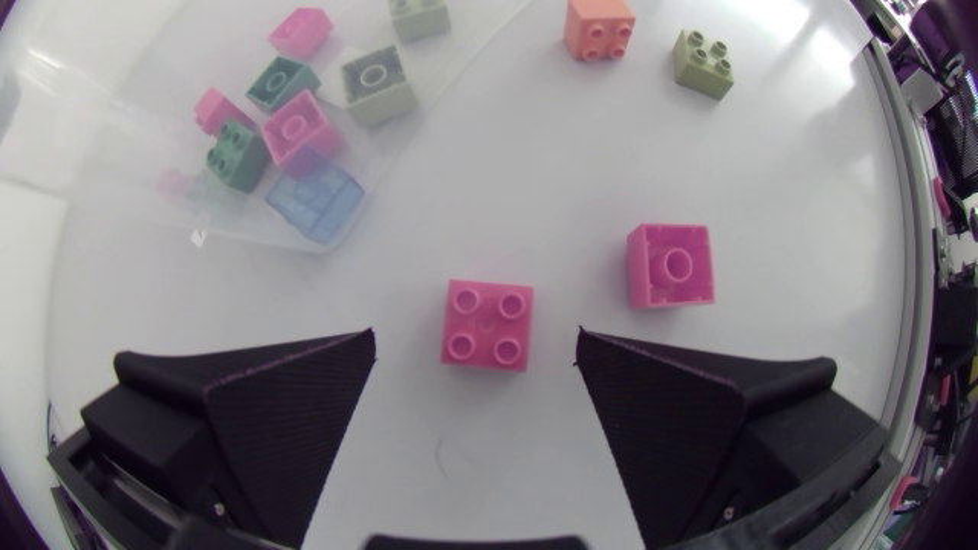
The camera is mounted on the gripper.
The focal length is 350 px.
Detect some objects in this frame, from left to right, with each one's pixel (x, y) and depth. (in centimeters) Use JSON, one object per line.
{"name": "pink toy block", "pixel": [213, 109], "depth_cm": 14.4}
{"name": "olive green toy block", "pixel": [240, 156], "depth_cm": 14.8}
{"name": "olive green toy block", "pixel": [284, 78], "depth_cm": 15.6}
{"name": "pink toy block", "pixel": [300, 122], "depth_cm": 14.5}
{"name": "pink toy block", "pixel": [304, 29], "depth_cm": 16.5}
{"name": "blue toy block", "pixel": [320, 203], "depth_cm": 13.7}
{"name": "pale green toy block", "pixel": [378, 89], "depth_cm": 14.5}
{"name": "pale green toy block", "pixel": [411, 19], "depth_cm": 17.9}
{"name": "pink toy block", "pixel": [485, 324], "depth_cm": 12.1}
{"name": "pink toy block", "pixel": [593, 29], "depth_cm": 13.8}
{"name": "pink toy block", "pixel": [668, 265], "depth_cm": 12.0}
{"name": "pale green toy block", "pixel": [702, 64], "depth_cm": 13.6}

